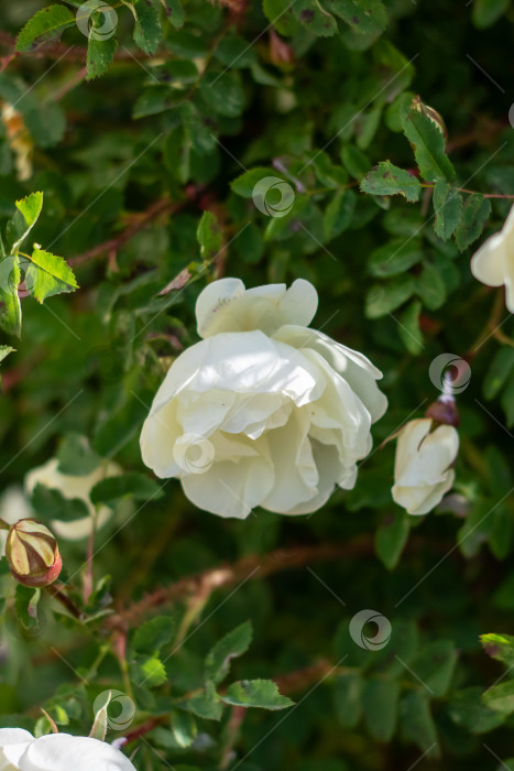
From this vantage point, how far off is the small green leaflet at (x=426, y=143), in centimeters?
Looks like 31.9 cm.

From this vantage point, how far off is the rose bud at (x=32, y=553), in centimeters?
Looks like 30.6 cm.

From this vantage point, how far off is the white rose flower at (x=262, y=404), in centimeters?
Looks like 31.7 cm.

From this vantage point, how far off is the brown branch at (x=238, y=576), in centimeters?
Looks like 42.8 cm.

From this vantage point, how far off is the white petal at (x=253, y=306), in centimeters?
Looks like 32.7 cm.

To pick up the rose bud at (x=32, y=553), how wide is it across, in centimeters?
Somewhere near 1.1 cm.

